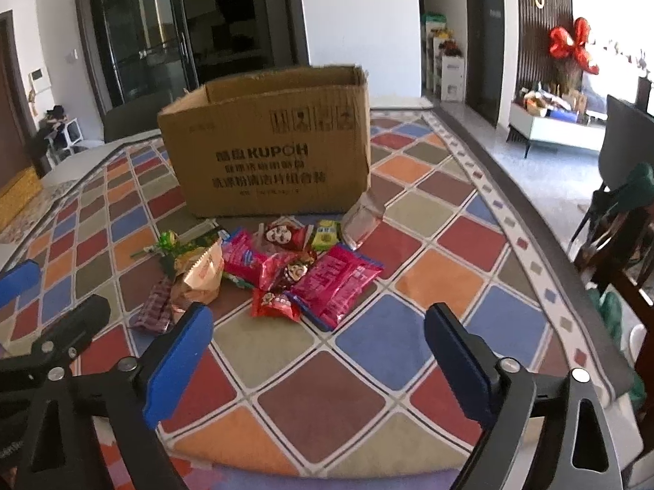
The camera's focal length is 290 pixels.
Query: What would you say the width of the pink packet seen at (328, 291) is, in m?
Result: 0.050 m
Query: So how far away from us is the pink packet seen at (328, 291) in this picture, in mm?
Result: 230 mm
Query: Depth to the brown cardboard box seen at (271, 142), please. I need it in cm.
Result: 28.0 cm
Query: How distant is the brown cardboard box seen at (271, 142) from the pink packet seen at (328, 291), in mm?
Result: 156 mm
